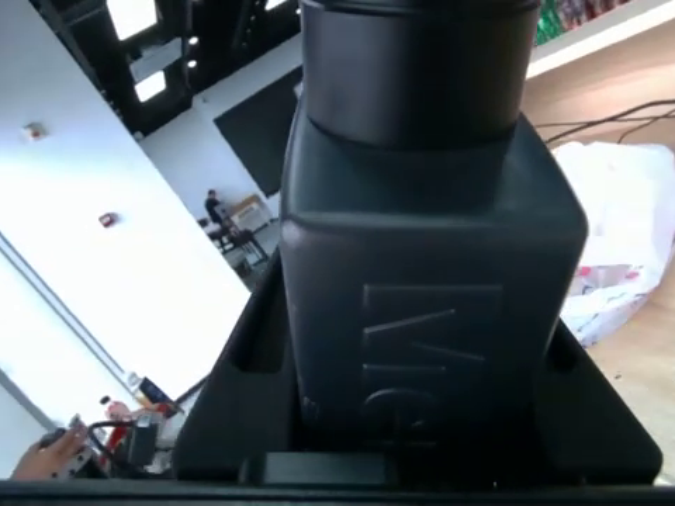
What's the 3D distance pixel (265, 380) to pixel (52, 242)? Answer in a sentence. Measured point to point, pixel (265, 380) and pixel (52, 242) are 390.4 cm apart.
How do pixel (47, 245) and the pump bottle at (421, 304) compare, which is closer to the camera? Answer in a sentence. Between pixel (47, 245) and the pump bottle at (421, 304), the one more in the foreground is the pump bottle at (421, 304).
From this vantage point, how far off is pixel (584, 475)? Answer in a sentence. Looking through the camera, pixel (584, 475) is about 6.4 cm away.
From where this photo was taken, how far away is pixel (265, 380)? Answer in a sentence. The distance between the lens and pixel (265, 380) is 7.9 cm.
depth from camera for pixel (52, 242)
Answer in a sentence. The z-distance from the camera to pixel (52, 242) is 341.0 cm.
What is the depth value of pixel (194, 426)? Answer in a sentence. Along the camera's viewing axis, pixel (194, 426) is 7.1 cm out.
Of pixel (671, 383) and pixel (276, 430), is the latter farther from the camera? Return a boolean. false
